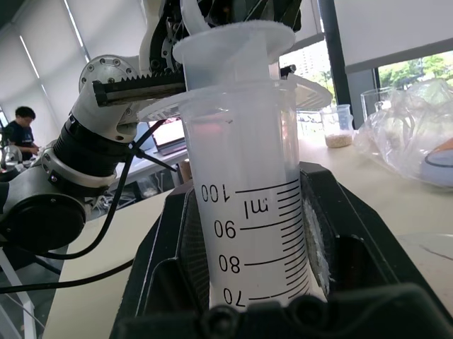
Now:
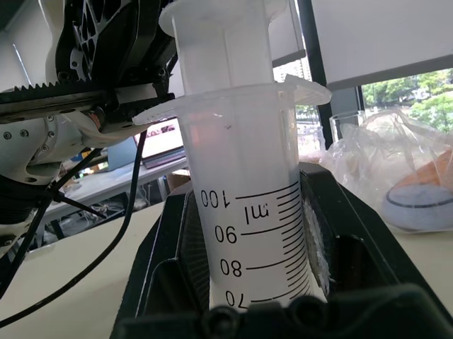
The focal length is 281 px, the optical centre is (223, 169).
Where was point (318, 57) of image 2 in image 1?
[336, 40]
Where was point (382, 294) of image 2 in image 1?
on the gripper
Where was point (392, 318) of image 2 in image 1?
on the gripper
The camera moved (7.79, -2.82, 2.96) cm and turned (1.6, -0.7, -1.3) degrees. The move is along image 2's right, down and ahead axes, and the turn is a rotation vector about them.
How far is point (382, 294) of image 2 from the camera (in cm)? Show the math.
Match in image 1: it moves with the camera, so can't triangulate
Depth by eye ≈ 5.7 cm
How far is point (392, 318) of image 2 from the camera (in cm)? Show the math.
Match in image 1: it moves with the camera, so can't triangulate
Depth by eye ≈ 5.2 cm
